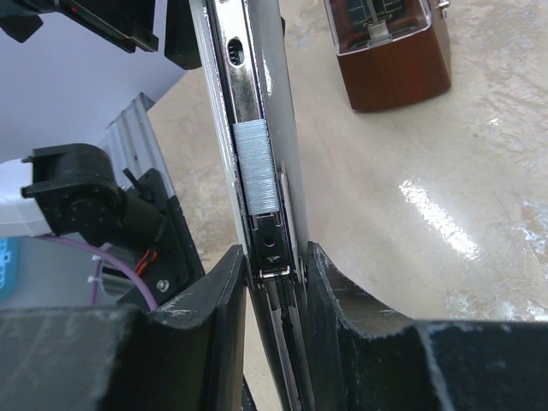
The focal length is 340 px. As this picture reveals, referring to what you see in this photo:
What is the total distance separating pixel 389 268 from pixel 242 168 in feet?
0.617

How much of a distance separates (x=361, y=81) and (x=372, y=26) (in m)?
0.049

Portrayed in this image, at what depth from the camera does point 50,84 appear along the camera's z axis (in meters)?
0.525

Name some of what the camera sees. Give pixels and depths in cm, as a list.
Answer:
- staples (256,167): 12.8 cm
- brown wooden metronome (394,51): 27.4 cm

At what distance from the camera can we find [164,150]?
0.501m

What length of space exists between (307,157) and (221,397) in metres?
0.298

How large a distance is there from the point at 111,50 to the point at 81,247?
35.5 centimetres

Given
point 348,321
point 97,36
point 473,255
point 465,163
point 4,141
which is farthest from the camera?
point 4,141

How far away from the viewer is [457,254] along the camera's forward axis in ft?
0.823

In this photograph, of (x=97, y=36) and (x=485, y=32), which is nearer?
(x=485, y=32)

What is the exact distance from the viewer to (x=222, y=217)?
38.8 centimetres

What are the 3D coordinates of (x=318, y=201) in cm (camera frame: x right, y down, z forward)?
(3.7, -0.9, 33.0)

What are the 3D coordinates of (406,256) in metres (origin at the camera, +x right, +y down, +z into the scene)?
(0.101, 0.037, 0.269)

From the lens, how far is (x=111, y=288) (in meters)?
0.429

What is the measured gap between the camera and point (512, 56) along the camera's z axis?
28.6 centimetres

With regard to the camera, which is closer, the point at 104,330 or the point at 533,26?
the point at 104,330

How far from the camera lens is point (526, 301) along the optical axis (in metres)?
0.219

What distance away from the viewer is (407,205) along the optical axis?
285 mm
